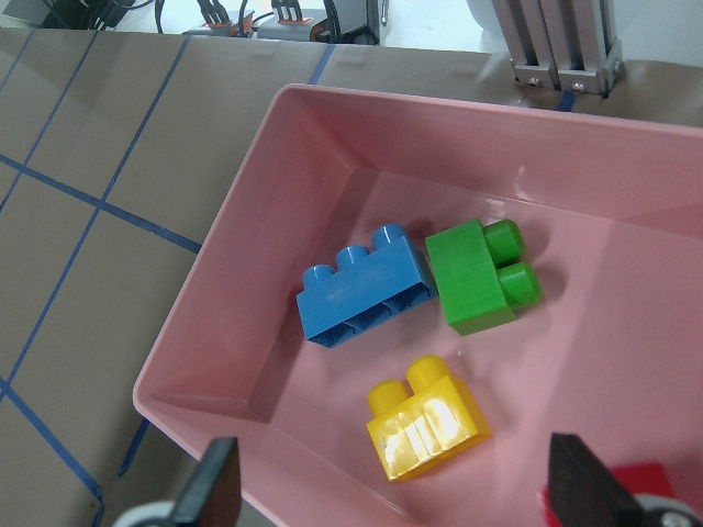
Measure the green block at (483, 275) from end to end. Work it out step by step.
True size ≈ 6.8 cm
Edges: (465, 223), (500, 323)
Apparent size = √((500 - 465)² + (323 - 223)²) = 106 px
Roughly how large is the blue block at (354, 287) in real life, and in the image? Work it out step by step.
True size ≈ 9.9 cm
Edges: (299, 315), (421, 254)
Apparent size = √((421 - 299)² + (315 - 254)²) = 136 px
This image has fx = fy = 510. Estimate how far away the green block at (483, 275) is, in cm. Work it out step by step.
Depth = focal length · true size / apparent size = 510 · 6.8 / 106 = 32.7 cm
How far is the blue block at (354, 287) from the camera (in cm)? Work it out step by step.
Depth = focal length · true size / apparent size = 510 · 9.9 / 136 = 37.1 cm
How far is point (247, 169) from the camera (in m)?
0.357
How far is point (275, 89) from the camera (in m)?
0.532
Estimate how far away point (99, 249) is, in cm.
59.2
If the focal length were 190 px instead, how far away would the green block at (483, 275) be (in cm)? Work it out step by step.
Depth = focal length · true size / apparent size = 190 · 6.8 / 106 = 12.2 cm
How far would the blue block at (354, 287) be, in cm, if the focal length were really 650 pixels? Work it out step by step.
Depth = focal length · true size / apparent size = 650 · 9.9 / 136 = 47.3 cm
